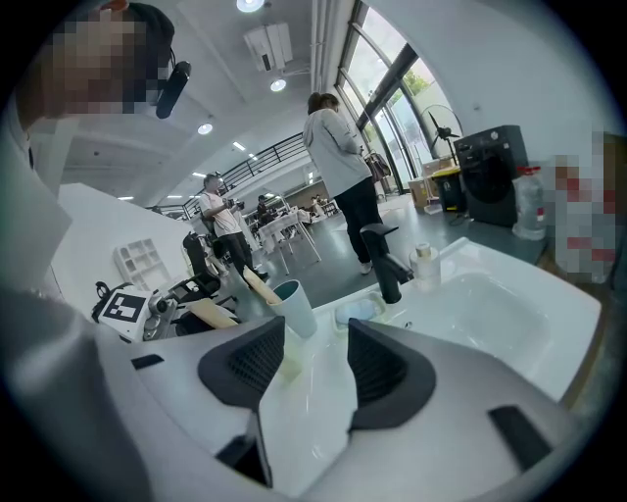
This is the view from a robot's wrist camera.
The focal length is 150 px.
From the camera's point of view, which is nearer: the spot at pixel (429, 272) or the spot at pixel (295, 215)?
the spot at pixel (429, 272)

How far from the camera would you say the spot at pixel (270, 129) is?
4.62 meters

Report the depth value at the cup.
0.27 meters

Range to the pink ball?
I don't see the pink ball anywhere in the frame.

